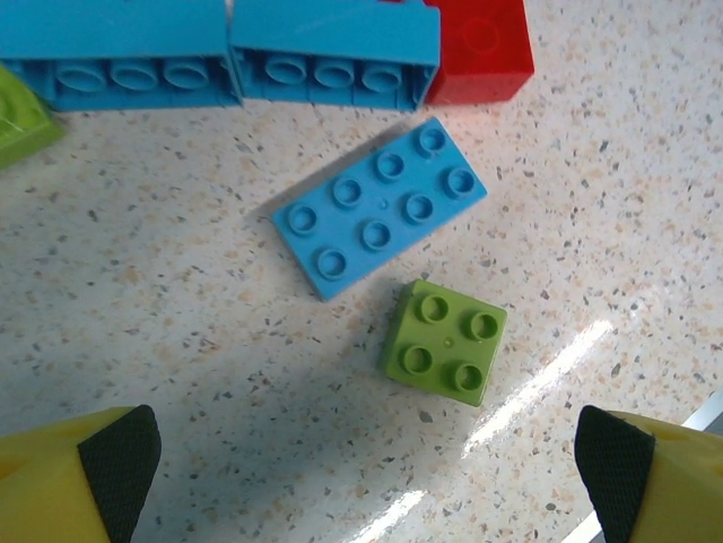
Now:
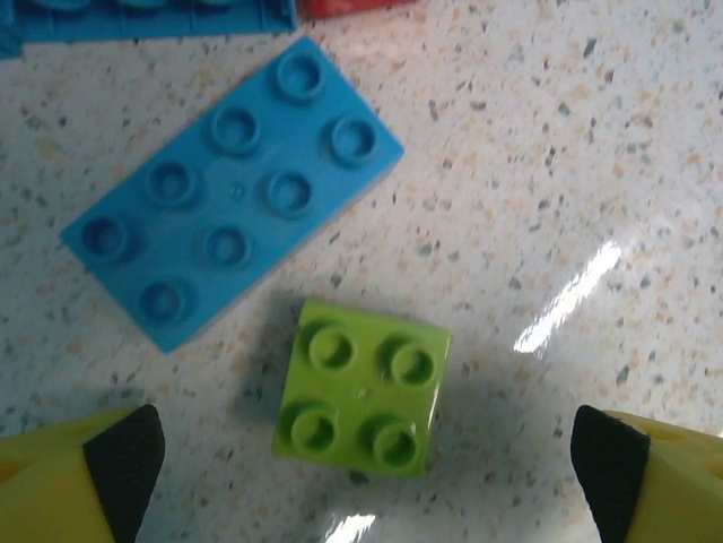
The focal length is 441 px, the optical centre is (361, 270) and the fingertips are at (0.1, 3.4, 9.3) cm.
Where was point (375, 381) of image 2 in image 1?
[457, 336]
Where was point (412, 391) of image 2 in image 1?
[482, 343]
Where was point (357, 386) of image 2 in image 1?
[445, 337]
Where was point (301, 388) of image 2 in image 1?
[409, 333]
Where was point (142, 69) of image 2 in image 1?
[315, 122]
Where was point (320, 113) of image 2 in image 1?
[440, 163]
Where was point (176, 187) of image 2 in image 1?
[349, 195]
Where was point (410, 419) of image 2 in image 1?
[477, 363]
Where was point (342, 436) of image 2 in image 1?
[435, 366]
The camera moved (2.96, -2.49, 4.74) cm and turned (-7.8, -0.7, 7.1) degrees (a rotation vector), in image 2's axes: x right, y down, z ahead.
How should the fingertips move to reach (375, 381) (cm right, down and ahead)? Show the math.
In image 1: (457, 336)
Lens distortion: small
Corrected for the turn = (457, 336) rotated by (7.8, 0.7, -7.1) degrees = (465, 263)
Disparity in y = 263 - 381 = -118 px
Pixels from centre = 263 - 270 = -7 px
Depth = (focal length * move down - pixels from centre * move ahead) / disparity = (441 * (-2.49) - (-7) * 4.74) / (-118) = (-1098.09 - (-33.18)) / (-118) = -1064.91 / (-118) = 9.0 cm
Right of the camera = (x - centre x) * depth / focal length = (375 - 361) * 9.0 / 441 = 0.3 cm
Down from the camera = (y - centre y) * depth / focal length = (381 - 270) * 9.0 / 441 = 2.3 cm
Offset = (right, down, depth) - fingertips = (0.3, 2.3, 9.0) - (0.1, 3.4, 9.3) = (0.2, -1.1, -0.3) cm
Between the fingers? maybe
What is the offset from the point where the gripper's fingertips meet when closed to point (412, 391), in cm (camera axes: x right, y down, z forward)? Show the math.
In image 1: (482, 343)
Lens distortion: small
Corrected for the turn = (482, 343) rotated by (7.8, 0.7, -7.1) degrees = (491, 267)
Disparity in y = 267 - 391 = -124 px
Pixels from centre = 267 - 270 = -3 px
Depth = (focal length * move down - pixels from centre * move ahead) / disparity = (441 * (-2.49) - (-3) * 4.74) / (-124) = (-1098.09 - (-14.22)) / (-124) = -1083.87 / (-124) = 8.7 cm
Right of the camera = (x - centre x) * depth / focal length = (412 - 361) * 8.7 / 441 = 1.0 cm
Down from the camera = (y - centre y) * depth / focal length = (391 - 270) * 8.7 / 441 = 2.4 cm
Offset = (right, down, depth) - fingertips = (1.0, 2.4, 8.7) - (0.1, 3.4, 9.3) = (0.9, -1.0, -0.6) cm
Between the fingers? maybe
